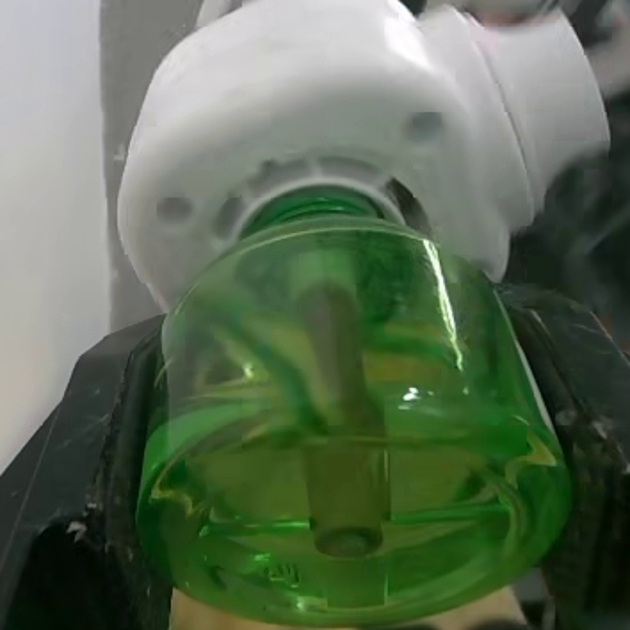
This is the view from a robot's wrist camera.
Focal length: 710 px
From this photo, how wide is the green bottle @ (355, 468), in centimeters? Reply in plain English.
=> The breadth of the green bottle @ (355, 468) is about 4.1 cm.
